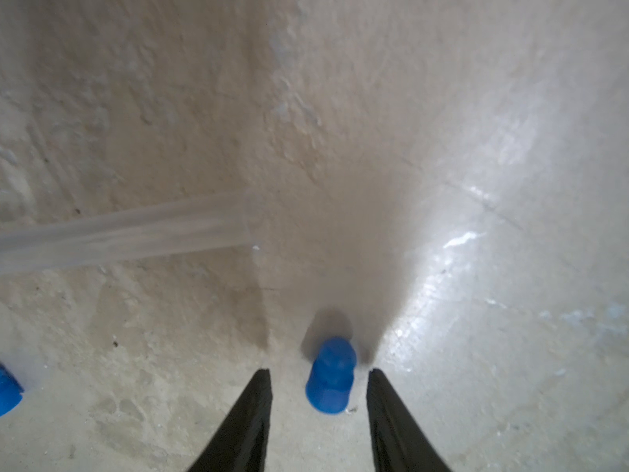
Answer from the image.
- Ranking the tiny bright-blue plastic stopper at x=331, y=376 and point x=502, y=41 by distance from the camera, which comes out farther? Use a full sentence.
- As for the tiny bright-blue plastic stopper at x=331, y=376 and point x=502, y=41, the farther away is the tiny bright-blue plastic stopper at x=331, y=376.
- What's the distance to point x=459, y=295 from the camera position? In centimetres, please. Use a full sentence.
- Point x=459, y=295 sits 8.6 centimetres from the camera.
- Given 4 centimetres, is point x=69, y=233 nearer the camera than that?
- no
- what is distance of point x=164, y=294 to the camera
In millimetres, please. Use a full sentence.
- From the viewpoint of this photo, point x=164, y=294 is 103 millimetres away.
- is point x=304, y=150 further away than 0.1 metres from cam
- no
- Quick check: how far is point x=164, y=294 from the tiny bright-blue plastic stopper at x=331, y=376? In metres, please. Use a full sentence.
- The distance separating point x=164, y=294 and the tiny bright-blue plastic stopper at x=331, y=376 is roughly 0.069 metres.
